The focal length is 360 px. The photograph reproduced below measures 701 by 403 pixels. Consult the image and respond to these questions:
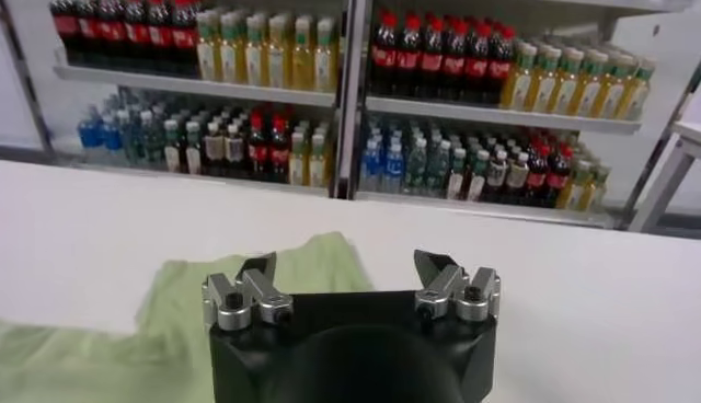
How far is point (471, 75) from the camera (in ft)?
3.690

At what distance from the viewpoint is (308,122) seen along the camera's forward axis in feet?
4.378

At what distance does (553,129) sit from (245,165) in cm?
117.7

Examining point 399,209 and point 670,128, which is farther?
point 670,128

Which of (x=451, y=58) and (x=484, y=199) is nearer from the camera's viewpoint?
(x=451, y=58)

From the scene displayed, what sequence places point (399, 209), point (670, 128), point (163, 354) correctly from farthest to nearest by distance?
point (670, 128)
point (399, 209)
point (163, 354)

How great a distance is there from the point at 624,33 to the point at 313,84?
1133 mm

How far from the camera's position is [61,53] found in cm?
113.4

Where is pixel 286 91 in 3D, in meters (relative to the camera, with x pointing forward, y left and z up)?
(1.123, 0.207, 0.362)

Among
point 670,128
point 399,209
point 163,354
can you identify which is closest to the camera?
point 163,354

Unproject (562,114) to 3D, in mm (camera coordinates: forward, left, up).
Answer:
(1165, -682, 303)

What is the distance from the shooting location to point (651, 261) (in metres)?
0.355

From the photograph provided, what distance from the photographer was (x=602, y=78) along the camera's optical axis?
1.120m

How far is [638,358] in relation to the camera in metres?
0.252

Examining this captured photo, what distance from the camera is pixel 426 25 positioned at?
3.621ft

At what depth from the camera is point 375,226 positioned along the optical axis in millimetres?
362

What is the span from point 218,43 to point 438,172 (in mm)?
816

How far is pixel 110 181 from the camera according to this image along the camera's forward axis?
391 mm

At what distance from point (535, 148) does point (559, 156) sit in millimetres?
81

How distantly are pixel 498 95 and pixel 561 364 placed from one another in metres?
1.092

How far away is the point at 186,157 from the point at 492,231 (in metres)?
1.156

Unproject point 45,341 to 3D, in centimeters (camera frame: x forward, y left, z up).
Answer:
(22.2, 19.1, -8.3)

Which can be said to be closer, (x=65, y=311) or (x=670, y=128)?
(x=65, y=311)
